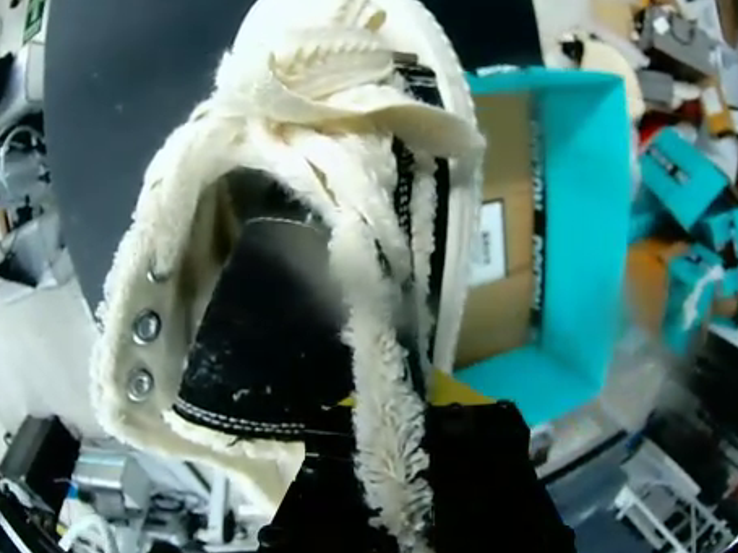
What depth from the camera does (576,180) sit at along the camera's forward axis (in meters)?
0.329

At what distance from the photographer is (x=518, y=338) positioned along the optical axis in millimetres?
494

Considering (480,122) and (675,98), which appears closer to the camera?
(480,122)

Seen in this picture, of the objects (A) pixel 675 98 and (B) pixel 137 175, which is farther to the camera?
(A) pixel 675 98

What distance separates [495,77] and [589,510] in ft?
4.425

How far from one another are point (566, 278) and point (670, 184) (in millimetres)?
1102

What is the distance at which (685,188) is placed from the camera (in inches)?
33.25

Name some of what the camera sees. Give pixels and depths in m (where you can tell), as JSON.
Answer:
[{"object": "shoebox", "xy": [557, 237], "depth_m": 0.387}, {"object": "shoe", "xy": [307, 237]}]

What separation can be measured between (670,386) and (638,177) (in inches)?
67.39

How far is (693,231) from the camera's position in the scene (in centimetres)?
90.0

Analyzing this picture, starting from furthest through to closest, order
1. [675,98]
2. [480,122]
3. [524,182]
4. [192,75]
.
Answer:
[675,98]
[524,182]
[480,122]
[192,75]

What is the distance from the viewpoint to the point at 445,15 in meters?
0.310

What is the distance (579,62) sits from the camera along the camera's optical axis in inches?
36.56

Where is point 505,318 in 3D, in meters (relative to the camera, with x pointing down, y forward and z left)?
(0.065, 0.476, -0.198)

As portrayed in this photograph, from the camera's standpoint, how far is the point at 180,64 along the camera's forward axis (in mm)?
288

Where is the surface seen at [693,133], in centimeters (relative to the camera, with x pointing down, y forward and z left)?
(-64.1, 94.4, -148.0)

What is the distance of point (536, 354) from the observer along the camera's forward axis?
48.0 centimetres

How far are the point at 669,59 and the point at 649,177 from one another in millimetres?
548
